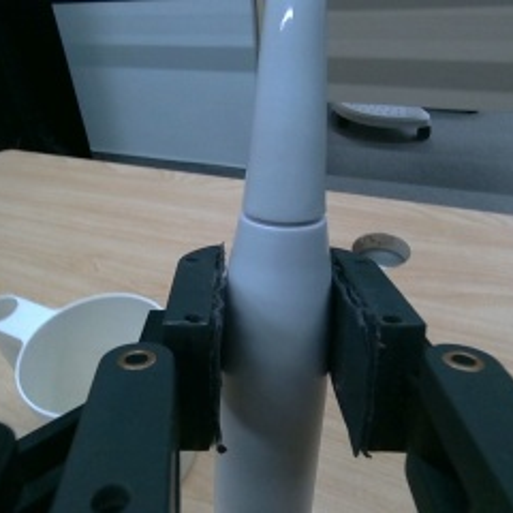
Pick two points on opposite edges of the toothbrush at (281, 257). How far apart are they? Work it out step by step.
Physical size ≈ 1.8 cm
Opposite edges: (232, 254), (328, 260)
Size in pixels = √((328 - 232)² + (260 - 254)²) = 96 px
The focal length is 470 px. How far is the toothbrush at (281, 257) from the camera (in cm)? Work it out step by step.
Depth = focal length · physical size / size in pixels = 470 · 1.8 / 96 = 8.8 cm
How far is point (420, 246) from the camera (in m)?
0.407
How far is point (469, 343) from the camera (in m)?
0.320
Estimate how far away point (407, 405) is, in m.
0.075
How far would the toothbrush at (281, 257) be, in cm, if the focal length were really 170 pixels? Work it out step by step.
Depth = focal length · physical size / size in pixels = 170 · 1.8 / 96 = 3.2 cm
